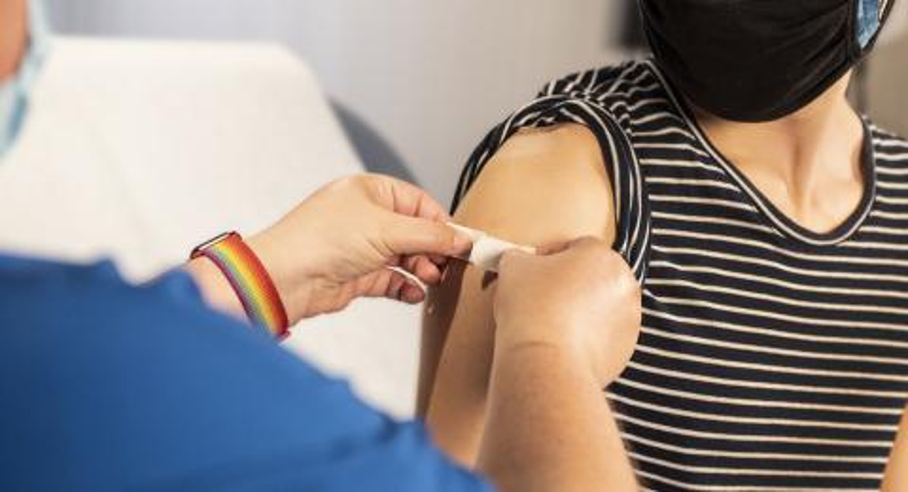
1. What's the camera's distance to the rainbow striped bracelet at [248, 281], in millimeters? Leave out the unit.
927
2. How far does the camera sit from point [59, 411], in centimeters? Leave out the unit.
62.0
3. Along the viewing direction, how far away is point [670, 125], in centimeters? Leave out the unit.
108.3
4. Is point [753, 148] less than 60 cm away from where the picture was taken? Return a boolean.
false
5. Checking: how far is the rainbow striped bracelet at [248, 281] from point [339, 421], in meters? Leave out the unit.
0.294
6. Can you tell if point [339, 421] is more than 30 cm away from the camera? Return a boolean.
true
